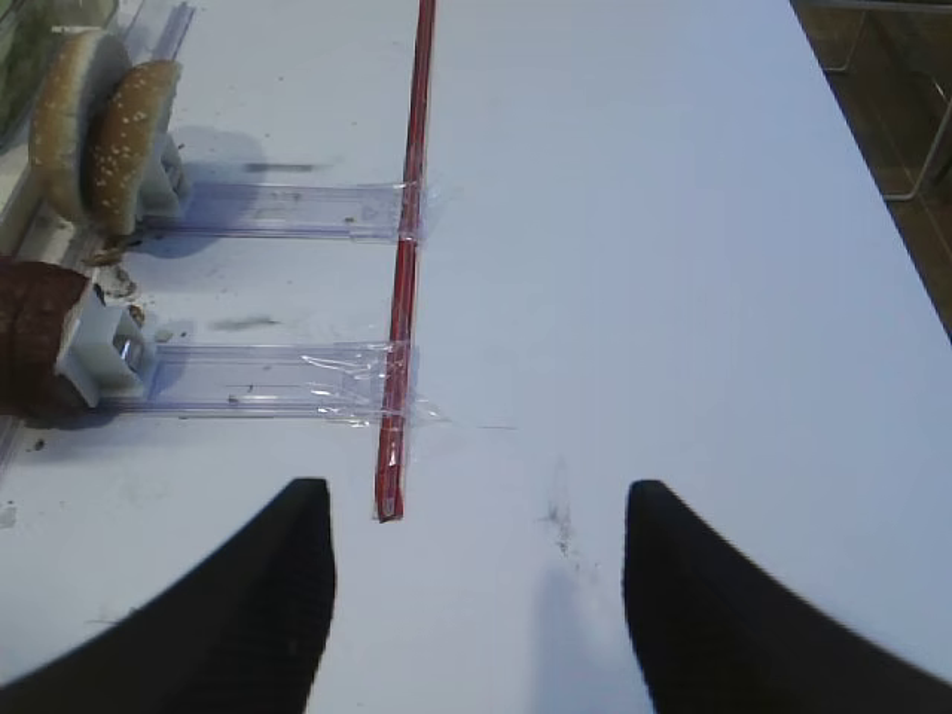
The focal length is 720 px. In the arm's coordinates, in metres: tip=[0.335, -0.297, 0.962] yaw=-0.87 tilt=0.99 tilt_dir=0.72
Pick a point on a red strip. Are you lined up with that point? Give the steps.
Red strip: pixel (405, 268)
Where the gripper would land if it went straight down: (481, 694)
Gap right in the picture ≈ -0.038 m
Gap up in the picture ≈ 0.186 m
Picture right, in the arm's axes = (cos(yaw), sin(yaw)) = (cos(-0.87), sin(-0.87)) = (0.645, -0.764)
Picture up, in the arm's axes = (-sin(yaw), cos(yaw)) = (0.764, 0.645)
Move = gap right × picture right + gap up × picture up = -0.038 × (0.645, -0.764) + 0.186 × (0.764, 0.645) = (0.118, 0.149) m
New position = tip + move = (0.335, -0.297) + (0.118, 0.149) = (0.453, -0.148) m
Distance to move = √(0.118² + 0.149²) = 0.190 m
Lined up (within 0.02 m)? 0.190 ≥ 0.02, so no
